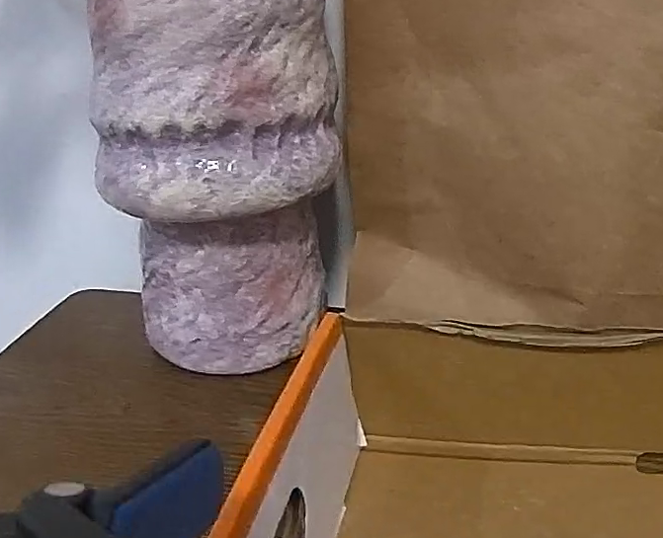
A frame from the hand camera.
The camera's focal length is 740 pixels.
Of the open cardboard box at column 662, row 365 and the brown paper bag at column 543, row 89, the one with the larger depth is the brown paper bag.
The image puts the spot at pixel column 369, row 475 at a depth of 316 mm.
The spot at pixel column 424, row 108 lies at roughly 370 mm from the camera.
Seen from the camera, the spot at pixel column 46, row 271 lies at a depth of 567 mm.
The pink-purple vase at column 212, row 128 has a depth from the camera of 335 mm.
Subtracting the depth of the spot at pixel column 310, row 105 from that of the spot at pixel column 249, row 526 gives -154 mm.
